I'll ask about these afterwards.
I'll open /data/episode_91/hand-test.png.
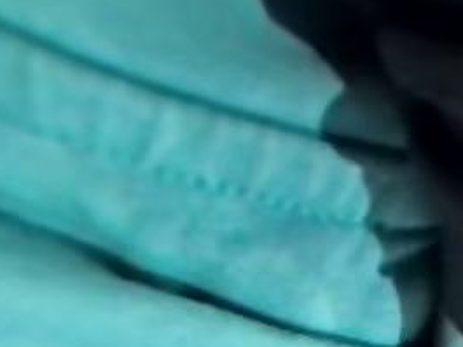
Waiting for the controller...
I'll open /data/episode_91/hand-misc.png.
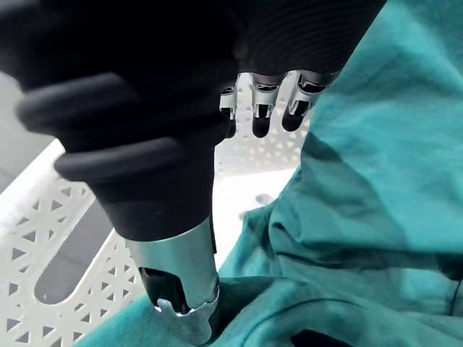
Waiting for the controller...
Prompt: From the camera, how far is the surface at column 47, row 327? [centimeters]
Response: 10.9 centimeters

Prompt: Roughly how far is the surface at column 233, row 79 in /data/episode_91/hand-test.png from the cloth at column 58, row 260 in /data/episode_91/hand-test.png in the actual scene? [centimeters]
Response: 3.3 centimeters

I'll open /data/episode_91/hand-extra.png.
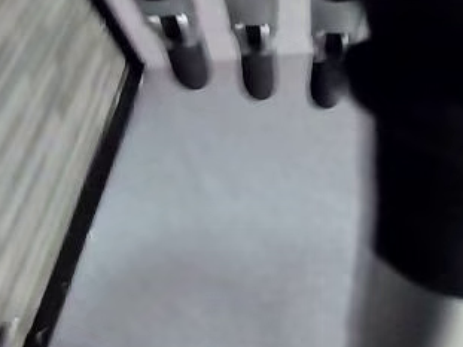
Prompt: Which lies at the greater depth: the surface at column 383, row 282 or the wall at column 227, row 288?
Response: the wall at column 227, row 288

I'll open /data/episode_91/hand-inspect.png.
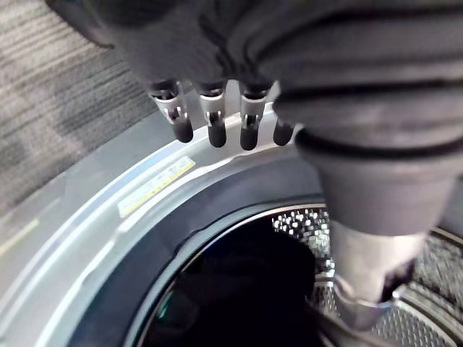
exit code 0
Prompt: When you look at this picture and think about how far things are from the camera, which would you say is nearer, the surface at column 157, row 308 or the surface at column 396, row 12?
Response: the surface at column 396, row 12

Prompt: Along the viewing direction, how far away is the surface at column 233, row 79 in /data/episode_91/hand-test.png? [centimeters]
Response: 7.4 centimeters

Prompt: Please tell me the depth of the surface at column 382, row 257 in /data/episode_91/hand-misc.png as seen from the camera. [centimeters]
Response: 13.7 centimeters

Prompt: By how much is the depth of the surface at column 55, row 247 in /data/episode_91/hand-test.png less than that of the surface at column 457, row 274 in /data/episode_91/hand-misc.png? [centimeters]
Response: 4.2 centimeters

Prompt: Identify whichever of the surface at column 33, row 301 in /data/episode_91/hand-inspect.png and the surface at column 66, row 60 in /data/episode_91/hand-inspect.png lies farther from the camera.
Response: the surface at column 66, row 60 in /data/episode_91/hand-inspect.png

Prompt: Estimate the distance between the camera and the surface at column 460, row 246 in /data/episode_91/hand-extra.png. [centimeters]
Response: 6.8 centimeters

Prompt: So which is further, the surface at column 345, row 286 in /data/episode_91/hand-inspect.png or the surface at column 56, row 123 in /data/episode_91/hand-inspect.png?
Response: the surface at column 56, row 123 in /data/episode_91/hand-inspect.png

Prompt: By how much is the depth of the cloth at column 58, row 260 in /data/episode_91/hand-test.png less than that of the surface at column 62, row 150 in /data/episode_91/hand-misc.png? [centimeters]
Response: 3.1 centimeters

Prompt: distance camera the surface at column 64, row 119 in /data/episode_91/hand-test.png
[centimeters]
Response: 7.6 centimeters

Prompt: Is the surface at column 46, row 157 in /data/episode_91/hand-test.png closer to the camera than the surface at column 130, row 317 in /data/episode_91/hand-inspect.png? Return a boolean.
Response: true

